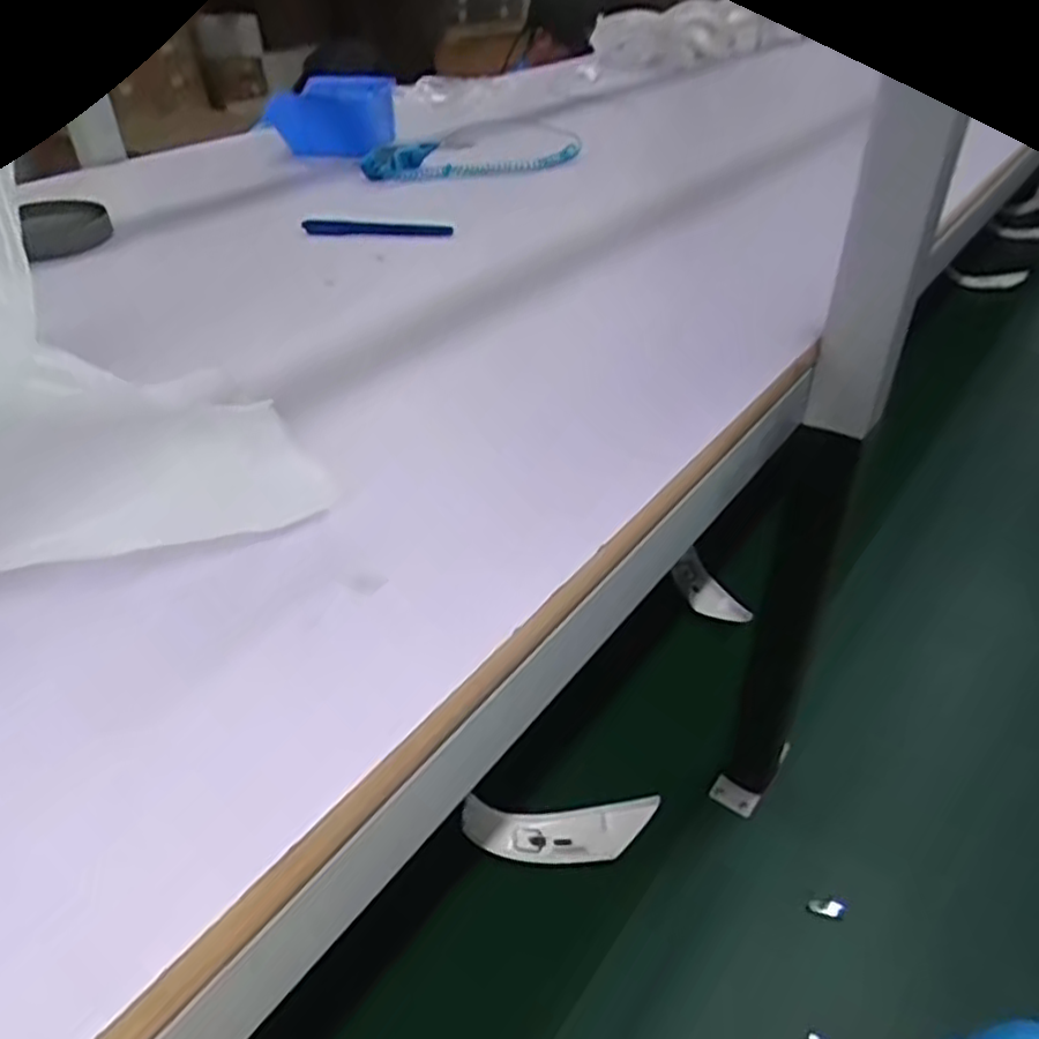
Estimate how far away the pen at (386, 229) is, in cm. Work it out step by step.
Edges: (301, 227), (453, 229)
Actual size parallel to the image plane: about 13.5 cm
Size in the image = sqrt((453 - 301)^2 + (229 - 227)^2) = 152 px
Focal length: about 780 px
Distance from the camera = focal length * actual size / size in the image = 780 * 13.5 / 152 = 69.3 cm
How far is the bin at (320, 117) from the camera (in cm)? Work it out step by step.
Edges: (261, 119), (394, 119)
Actual size parallel to the image plane: about 15.7 cm
Size in the image = 394 - 261 = 133 px
Distance from the camera = focal length * actual size / size in the image = 780 * 15.7 / 133 = 92.1 cm
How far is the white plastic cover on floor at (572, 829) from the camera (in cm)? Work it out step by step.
Edges: (461, 818), (651, 819)
Actual size parallel to the image plane: about 17.6 cm
Size in the image = sqrt((651 - 461)^2 + (819 - 818)^2) = 190 px
Distance from the camera = focal length * actual size / size in the image = 780 * 17.6 / 190 = 72.3 cm
